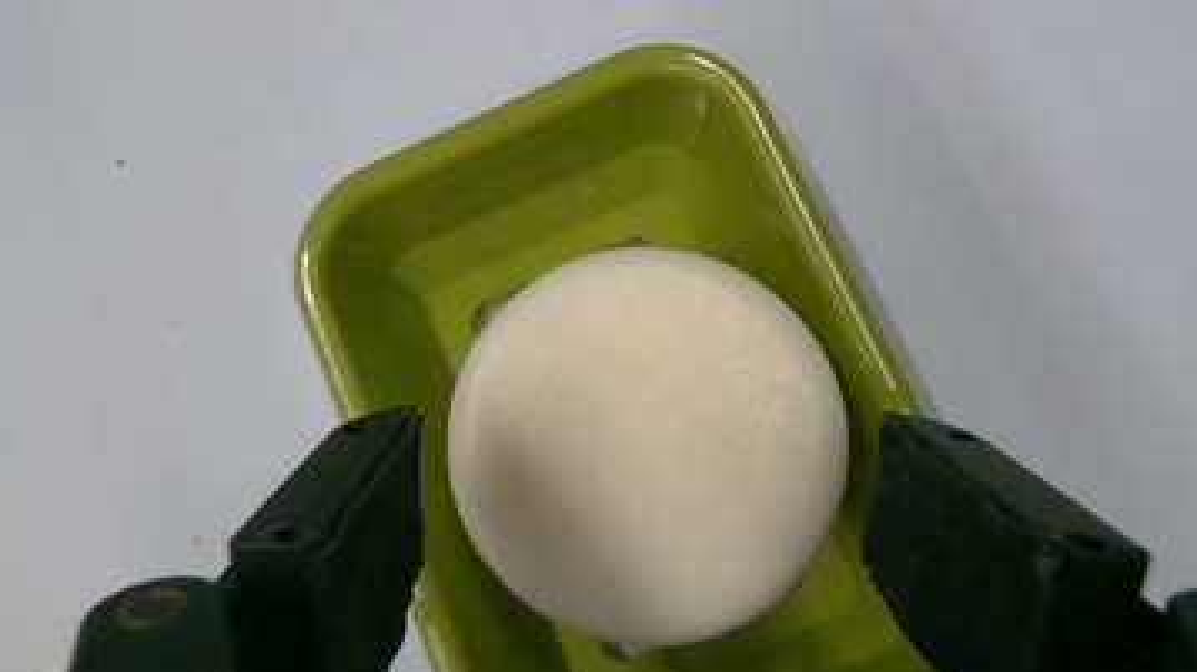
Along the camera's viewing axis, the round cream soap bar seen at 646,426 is 11.1 cm out.
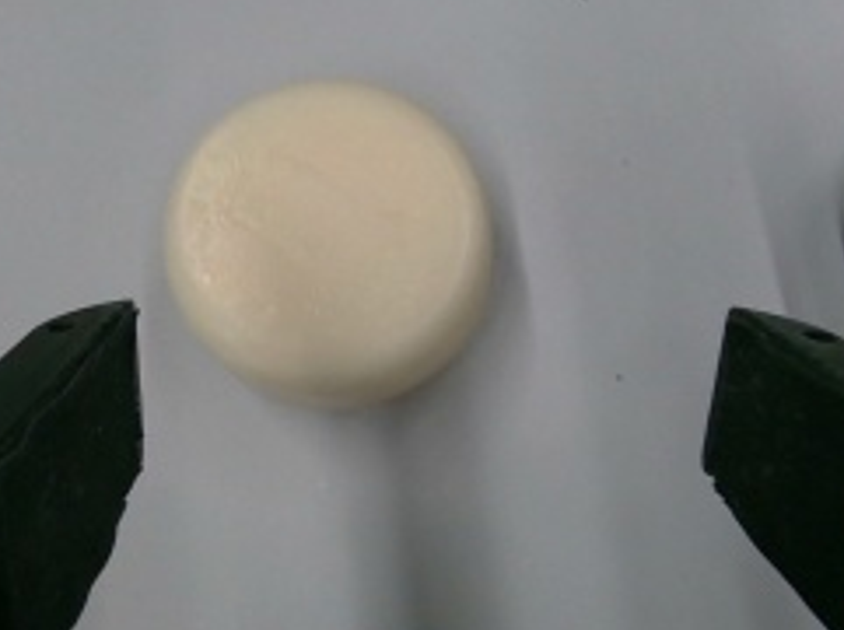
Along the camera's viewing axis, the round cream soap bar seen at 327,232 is 14.4 cm out.
